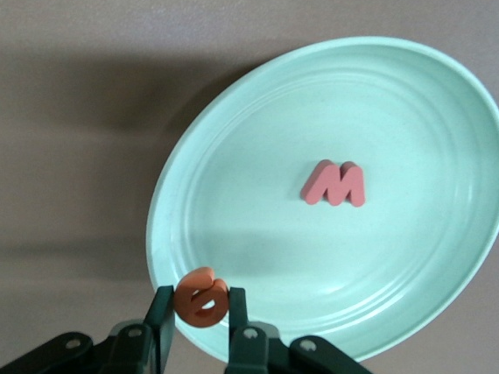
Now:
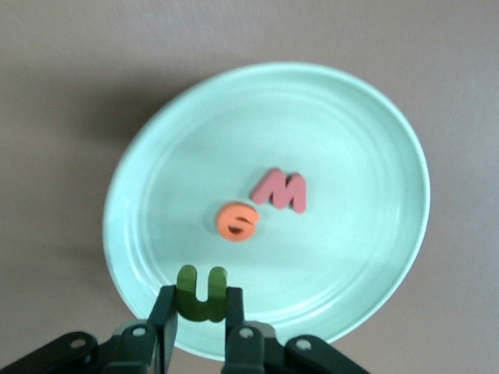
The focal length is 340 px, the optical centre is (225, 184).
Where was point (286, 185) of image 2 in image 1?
[341, 178]
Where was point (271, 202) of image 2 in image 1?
[326, 200]
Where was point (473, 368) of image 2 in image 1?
out of view
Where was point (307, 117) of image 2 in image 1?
[357, 98]
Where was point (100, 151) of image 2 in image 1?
[128, 172]
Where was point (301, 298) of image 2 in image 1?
[366, 293]
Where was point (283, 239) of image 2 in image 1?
[340, 235]
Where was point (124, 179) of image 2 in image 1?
[163, 204]
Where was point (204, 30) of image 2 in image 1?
[226, 14]
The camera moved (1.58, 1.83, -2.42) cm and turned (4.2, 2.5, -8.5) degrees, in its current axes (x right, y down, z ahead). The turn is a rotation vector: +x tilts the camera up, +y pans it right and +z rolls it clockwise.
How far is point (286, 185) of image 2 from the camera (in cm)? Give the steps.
Match in image 1: (341, 178)
Lens distortion: small
Corrected for the turn = (341, 178) rotated by (-4.2, -2.5, 8.5) degrees = (323, 219)
Shift in x = 323 - 286 = 37 px
Pixels from centre = 323 - 225 = 98 px
Depth = (focal length * move right - pixels from centre * move ahead) / shift = (340 * 1.58 - 98 * (-2.42)) / 37 = (537.2 - (-237.16)) / 37 = 774.36 / 37 = 20.9 cm
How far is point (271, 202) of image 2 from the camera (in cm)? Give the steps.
Match in image 1: (326, 200)
Lens distortion: small
Corrected for the turn = (326, 200) rotated by (-4.2, -2.5, 8.5) degrees = (306, 238)
Shift in y = 238 - 202 = 36 px
Pixels from centre = 238 - 184 = 54 px
Depth = (focal length * move down - pixels from centre * move ahead) / shift = (340 * 1.83 - 54 * (-2.42)) / 36 = (622.2 - (-130.68)) / 36 = 752.88 / 36 = 20.9 cm
